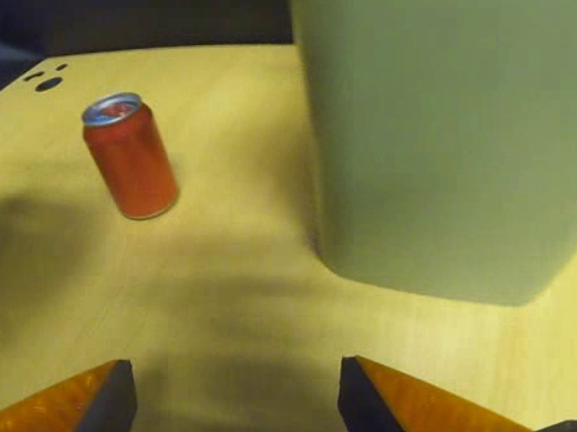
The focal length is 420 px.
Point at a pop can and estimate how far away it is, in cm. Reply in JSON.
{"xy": [132, 155], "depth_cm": 33.6}
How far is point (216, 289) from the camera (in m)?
0.302
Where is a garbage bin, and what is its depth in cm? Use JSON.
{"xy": [475, 106], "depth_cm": 15.4}
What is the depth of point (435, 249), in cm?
22.4
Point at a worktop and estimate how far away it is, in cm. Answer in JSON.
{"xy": [230, 338], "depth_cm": 26.7}
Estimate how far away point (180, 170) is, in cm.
42.5
